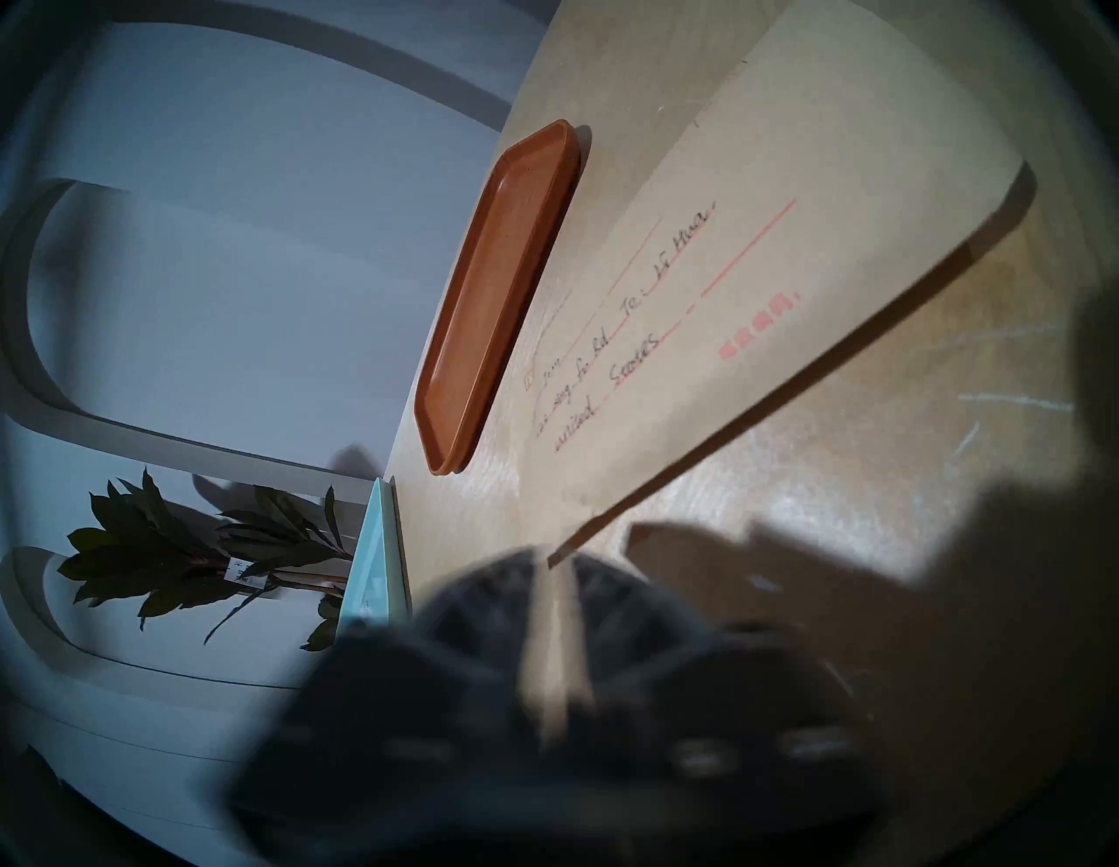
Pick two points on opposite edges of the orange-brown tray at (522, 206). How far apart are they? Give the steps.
Real size ≈ 24.7 cm
Opposite edges: (426, 458), (554, 122)
Size in the image = √((554 − 426)² + (458 − 122)²) = 360 px
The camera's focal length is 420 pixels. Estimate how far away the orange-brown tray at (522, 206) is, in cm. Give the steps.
Distance from the camera = focal length × real size ÷ size in the image = 420 × 24.7 ÷ 360 = 28.8 cm
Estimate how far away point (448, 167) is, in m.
1.184
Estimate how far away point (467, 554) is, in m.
0.248
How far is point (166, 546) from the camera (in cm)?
109.7
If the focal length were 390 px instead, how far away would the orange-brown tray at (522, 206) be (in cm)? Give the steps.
Distance from the camera = focal length × real size ÷ size in the image = 390 × 24.7 ÷ 360 = 26.8 cm
